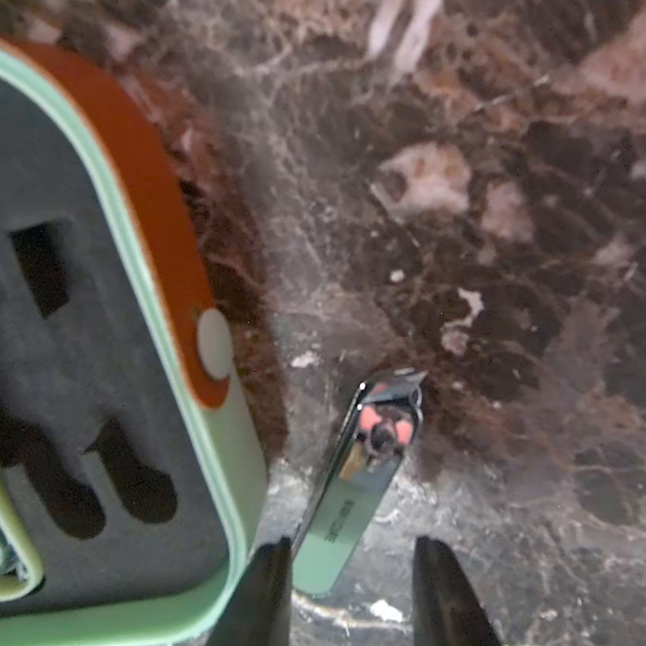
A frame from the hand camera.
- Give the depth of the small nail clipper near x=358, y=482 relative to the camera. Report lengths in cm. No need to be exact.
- 10 cm
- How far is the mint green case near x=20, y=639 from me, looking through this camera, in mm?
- 111 mm
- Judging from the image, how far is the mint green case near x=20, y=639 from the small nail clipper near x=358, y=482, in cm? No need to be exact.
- 8 cm
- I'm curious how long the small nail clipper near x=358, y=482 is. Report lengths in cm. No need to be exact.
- 5 cm
